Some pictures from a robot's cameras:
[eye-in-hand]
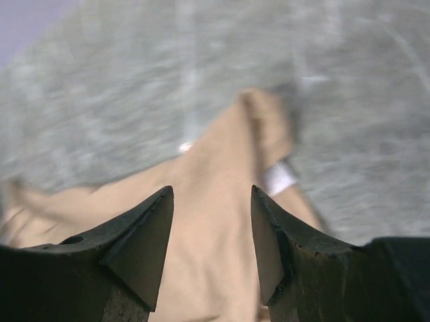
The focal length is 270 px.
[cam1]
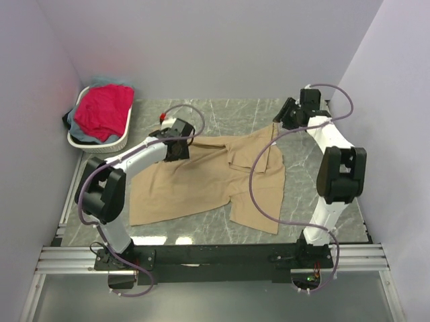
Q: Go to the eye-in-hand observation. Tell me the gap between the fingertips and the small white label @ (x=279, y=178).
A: 11.8 cm
